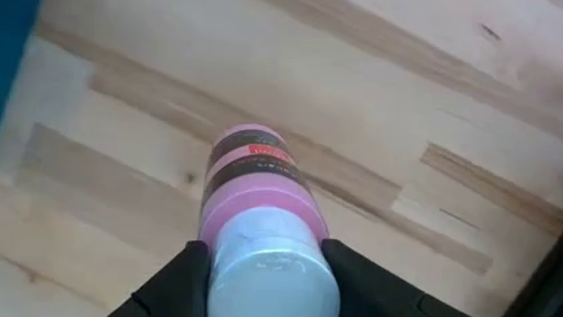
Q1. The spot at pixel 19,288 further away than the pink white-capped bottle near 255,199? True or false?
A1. True

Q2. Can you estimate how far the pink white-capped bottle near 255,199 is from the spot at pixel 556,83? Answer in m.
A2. 0.215 m

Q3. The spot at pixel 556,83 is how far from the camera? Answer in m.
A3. 0.252 m

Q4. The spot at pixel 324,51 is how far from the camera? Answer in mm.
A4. 241 mm

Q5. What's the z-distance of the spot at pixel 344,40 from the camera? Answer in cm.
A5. 24.1 cm

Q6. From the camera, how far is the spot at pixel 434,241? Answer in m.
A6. 0.264 m

